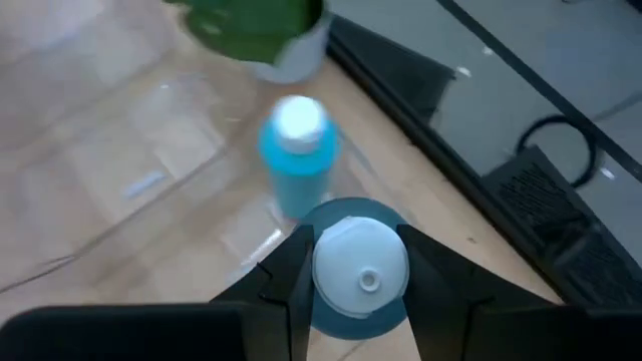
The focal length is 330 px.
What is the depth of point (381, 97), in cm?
36.9
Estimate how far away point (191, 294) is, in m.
0.30
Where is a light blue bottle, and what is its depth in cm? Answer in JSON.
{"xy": [299, 136], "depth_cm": 17.9}
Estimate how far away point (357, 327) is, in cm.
9.5
